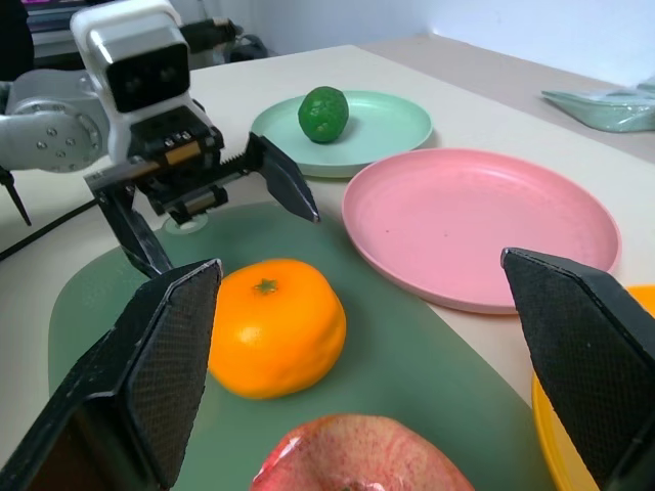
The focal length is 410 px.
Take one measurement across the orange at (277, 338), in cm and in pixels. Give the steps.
Actual size ≈ 6.8 cm
Edge pixels: (270, 397), (289, 258)
Apparent size = √((289 − 270)² + (397 − 258)²) = 140 px
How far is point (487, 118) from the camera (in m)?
0.493
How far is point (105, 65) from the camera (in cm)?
17.9
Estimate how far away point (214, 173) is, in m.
0.247
